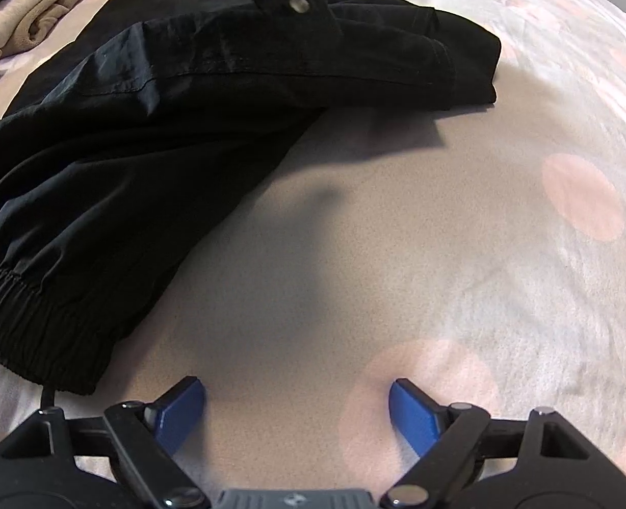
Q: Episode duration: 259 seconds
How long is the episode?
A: 259 seconds
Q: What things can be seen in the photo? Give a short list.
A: black garment, beige fabric, dotted sheet, gripper
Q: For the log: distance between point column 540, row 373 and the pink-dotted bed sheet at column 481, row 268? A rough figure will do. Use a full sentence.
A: The segment joining point column 540, row 373 and the pink-dotted bed sheet at column 481, row 268 has a length of 2 inches.
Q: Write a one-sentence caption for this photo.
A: A robot gripper faces a black garment with an elastic edge laid out on a pale, pink-dotted sheet.
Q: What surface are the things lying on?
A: a pale sheet with pink dots
